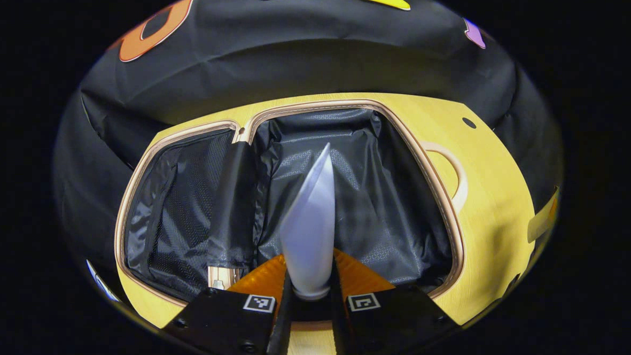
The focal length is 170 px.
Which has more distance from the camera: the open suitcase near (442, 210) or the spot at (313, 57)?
the spot at (313, 57)

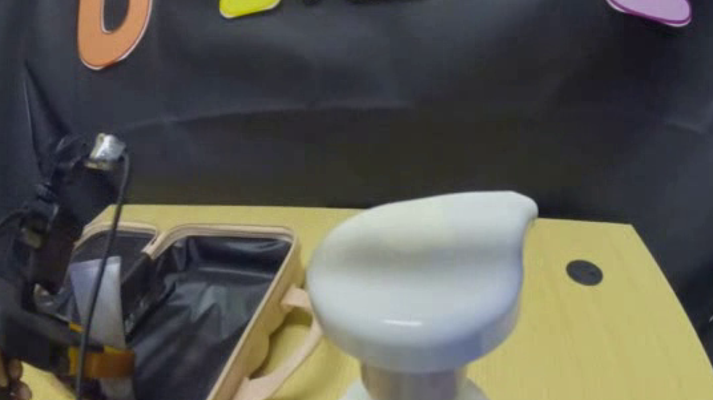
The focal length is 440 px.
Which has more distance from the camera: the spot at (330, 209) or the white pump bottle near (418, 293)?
the spot at (330, 209)

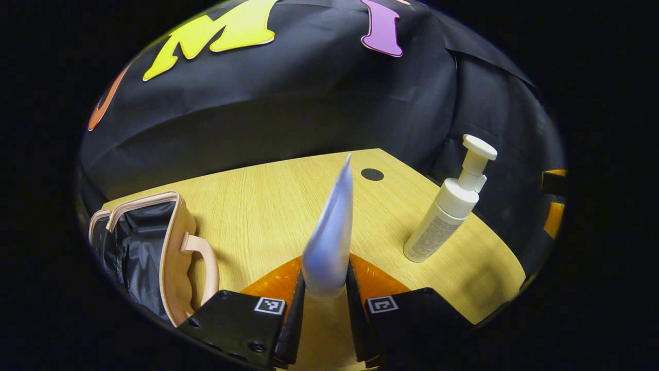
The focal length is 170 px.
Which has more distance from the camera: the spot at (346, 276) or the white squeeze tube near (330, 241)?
the spot at (346, 276)

